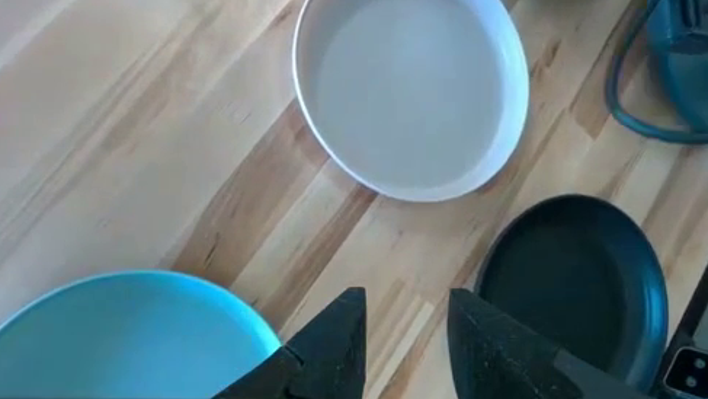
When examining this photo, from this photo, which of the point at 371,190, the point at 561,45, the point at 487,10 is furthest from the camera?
the point at 561,45

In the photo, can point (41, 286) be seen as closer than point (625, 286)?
Yes

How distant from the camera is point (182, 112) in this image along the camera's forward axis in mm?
308

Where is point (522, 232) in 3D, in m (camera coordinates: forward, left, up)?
(0.369, -0.135, -0.026)

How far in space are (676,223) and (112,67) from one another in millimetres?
492

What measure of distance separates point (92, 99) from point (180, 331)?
151 millimetres

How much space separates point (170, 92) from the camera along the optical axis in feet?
1.008

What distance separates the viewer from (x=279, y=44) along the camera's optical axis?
0.333m

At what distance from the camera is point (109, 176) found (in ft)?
0.956

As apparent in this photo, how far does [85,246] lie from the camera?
28.3 cm

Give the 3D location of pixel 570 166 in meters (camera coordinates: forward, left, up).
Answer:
(0.404, -0.189, 0.028)

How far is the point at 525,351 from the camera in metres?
0.072

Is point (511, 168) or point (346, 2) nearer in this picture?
point (346, 2)

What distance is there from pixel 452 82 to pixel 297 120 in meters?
0.129

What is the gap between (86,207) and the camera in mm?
286

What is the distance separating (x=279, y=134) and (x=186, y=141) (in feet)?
0.197

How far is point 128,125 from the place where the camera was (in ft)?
0.975
